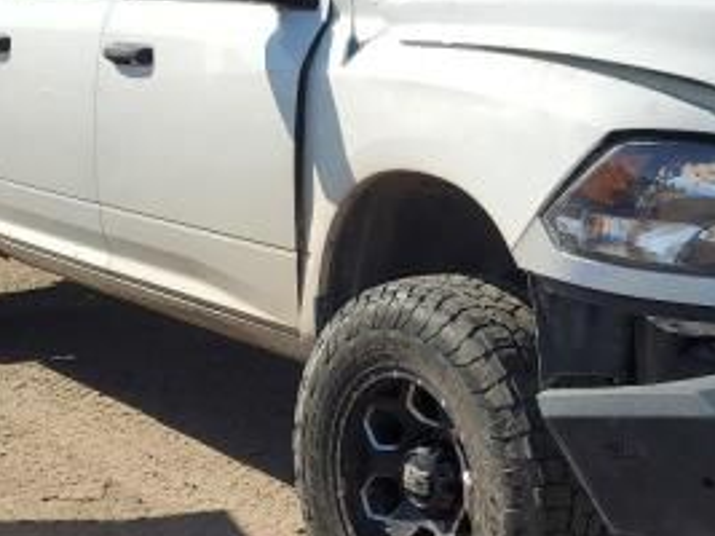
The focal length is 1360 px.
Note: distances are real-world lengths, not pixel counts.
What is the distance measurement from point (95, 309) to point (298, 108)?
147 inches

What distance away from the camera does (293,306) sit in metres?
3.57

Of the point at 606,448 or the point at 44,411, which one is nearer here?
the point at 606,448

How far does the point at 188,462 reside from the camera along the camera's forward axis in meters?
4.61

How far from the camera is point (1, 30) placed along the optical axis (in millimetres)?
4927

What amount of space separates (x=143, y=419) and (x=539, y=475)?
2672 mm

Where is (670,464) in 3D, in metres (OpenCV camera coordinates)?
(0.56, 0.35, 2.38)

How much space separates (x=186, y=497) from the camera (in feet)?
14.1

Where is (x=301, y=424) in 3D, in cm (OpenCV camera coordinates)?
(-13, 37, 325)

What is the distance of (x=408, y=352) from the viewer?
9.59 ft

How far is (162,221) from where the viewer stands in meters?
4.04

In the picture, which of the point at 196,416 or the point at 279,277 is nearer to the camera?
the point at 279,277

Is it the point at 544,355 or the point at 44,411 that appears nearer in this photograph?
the point at 544,355

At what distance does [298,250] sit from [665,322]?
124 centimetres

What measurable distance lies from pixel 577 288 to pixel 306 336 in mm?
1134

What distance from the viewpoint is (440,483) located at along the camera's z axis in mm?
3005

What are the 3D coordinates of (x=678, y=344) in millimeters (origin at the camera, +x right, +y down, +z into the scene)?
(609, 146, 2537)

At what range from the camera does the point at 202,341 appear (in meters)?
6.18

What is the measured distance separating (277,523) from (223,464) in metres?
0.58

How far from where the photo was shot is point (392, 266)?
346 centimetres

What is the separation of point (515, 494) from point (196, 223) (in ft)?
4.98

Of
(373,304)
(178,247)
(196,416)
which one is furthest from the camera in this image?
(196,416)

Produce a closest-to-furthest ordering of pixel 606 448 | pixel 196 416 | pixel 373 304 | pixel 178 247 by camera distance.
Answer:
pixel 606 448, pixel 373 304, pixel 178 247, pixel 196 416
